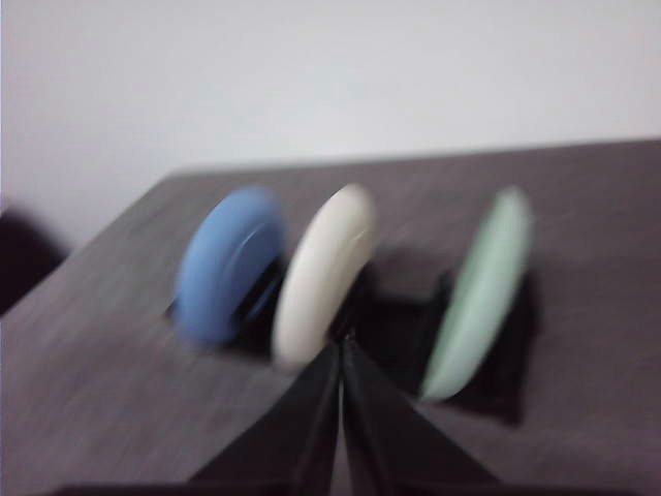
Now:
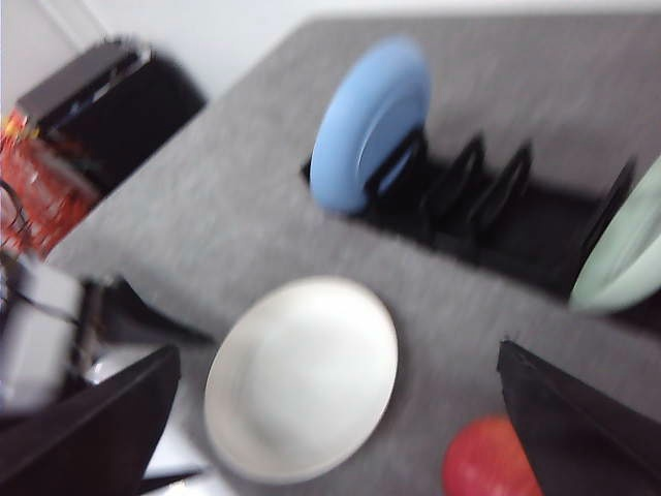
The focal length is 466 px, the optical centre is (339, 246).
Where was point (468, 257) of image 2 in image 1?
hidden
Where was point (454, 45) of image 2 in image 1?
[304, 191]
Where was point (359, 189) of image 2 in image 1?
[228, 320]
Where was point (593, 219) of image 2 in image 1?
[424, 321]
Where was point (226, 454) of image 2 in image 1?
out of view
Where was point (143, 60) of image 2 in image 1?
out of view
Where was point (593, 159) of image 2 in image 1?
[422, 273]
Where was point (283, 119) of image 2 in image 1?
[150, 264]
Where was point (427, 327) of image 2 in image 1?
hidden
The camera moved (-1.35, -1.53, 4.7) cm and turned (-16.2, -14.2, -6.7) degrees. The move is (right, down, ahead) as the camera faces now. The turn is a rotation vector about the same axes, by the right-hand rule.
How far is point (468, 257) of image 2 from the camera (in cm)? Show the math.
Match in image 1: hidden, so can't triangulate
Estimated depth ≈ 46.1 cm
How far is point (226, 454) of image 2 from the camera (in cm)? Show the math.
Match in image 1: out of view, so can't triangulate
Estimated depth ≈ 42.5 cm
